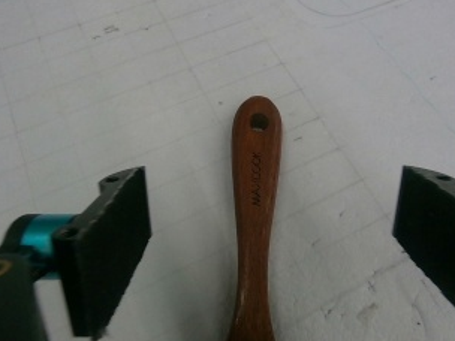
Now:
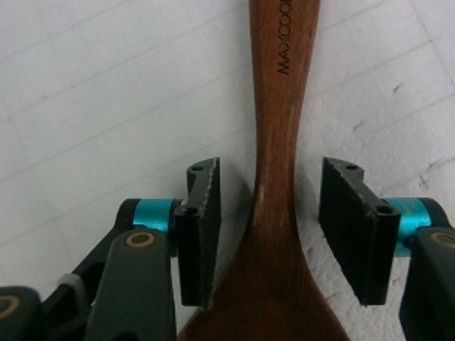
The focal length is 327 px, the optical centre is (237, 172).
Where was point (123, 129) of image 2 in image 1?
hidden
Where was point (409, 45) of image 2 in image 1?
[346, 183]
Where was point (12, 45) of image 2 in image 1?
[55, 184]
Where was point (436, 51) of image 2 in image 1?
[366, 187]
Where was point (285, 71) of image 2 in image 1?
[257, 203]
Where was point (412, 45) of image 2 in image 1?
[348, 183]
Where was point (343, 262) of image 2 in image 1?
on the gripper
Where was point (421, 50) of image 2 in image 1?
[355, 186]
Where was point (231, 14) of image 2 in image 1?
[218, 162]
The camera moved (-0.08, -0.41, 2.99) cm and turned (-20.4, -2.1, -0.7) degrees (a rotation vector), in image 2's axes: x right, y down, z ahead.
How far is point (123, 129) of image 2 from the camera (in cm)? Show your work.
In image 1: hidden, so can't triangulate
Estimated depth ≈ 11.2 cm
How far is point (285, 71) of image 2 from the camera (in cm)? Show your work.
In image 1: (257, 203)
Lens distortion: small
Corrected for the turn = (257, 203) rotated by (20.4, 2.1, 0.7) degrees = (270, 85)
Disparity in x = 270 - 285 = -15 px
Pixels from centre = 270 - 237 = 33 px
Depth = (focal length × move right - pixels from centre × move ahead) / disparity = (327 × (-0.08) - 33 × 2.99) / (-15) = (-26.16 - 98.67) / (-15) = -124.83 / (-15) = 8.3 cm
